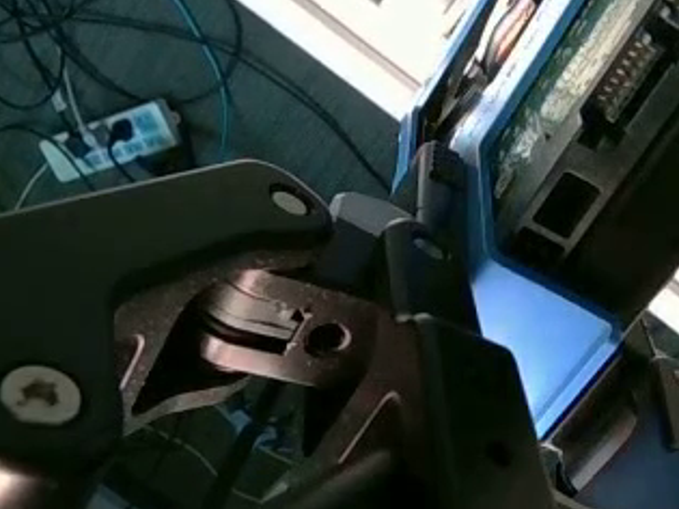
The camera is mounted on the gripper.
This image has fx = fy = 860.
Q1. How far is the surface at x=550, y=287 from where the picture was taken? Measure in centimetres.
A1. 13 cm from the camera.

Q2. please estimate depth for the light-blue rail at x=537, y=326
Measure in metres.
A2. 0.13 m or so.

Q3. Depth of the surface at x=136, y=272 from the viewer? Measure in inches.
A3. 4 in or so.

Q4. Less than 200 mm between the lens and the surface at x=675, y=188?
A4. Yep.

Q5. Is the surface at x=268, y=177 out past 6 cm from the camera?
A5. Yep.

